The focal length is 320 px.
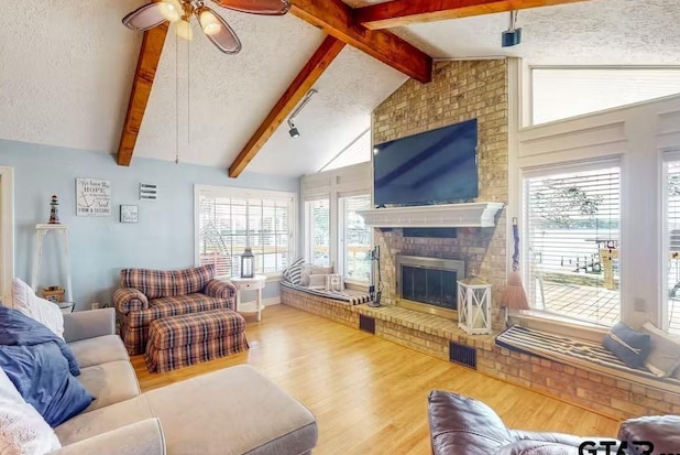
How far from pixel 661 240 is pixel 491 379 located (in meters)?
1.72

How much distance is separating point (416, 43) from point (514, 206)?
6.43ft

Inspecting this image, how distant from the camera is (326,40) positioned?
315 cm

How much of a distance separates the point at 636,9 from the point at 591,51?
2.15 ft

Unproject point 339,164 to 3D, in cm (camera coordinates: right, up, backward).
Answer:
(-1, 107, -543)

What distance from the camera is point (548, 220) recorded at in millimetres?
3051

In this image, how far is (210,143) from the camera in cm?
437

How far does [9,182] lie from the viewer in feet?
11.2

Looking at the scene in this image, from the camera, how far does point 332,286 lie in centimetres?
503

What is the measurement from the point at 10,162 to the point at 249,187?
2.82 metres

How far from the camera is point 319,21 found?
2.55 meters

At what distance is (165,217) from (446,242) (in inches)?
150

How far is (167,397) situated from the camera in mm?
1664

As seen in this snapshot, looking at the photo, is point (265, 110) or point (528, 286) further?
point (265, 110)

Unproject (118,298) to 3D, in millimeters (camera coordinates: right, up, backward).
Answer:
(-2433, -770, -3483)

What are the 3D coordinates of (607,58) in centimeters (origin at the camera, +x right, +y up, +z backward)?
(221, 139, -267)

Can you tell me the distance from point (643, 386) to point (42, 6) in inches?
200

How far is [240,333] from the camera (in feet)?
11.5

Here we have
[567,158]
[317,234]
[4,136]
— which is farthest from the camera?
[317,234]

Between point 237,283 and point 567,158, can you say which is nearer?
point 567,158

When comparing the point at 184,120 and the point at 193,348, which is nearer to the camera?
the point at 193,348

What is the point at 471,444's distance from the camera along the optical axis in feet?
3.08

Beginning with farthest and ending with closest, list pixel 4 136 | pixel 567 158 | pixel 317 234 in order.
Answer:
1. pixel 317 234
2. pixel 4 136
3. pixel 567 158
